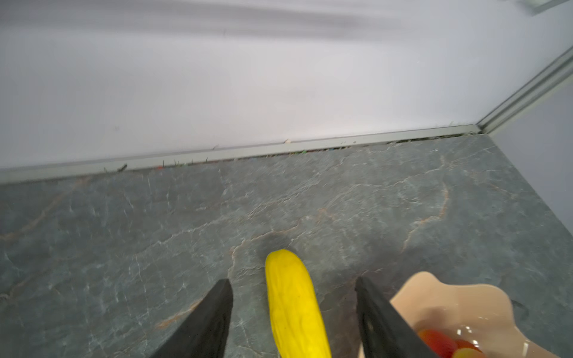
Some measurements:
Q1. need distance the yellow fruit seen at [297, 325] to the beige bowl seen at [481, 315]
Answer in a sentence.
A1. The Euclidean distance from the yellow fruit seen at [297, 325] to the beige bowl seen at [481, 315] measures 8.9 in.

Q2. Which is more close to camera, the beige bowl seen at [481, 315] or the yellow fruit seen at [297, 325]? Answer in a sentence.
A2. For the beige bowl seen at [481, 315] versus the yellow fruit seen at [297, 325], closer to the camera is the yellow fruit.

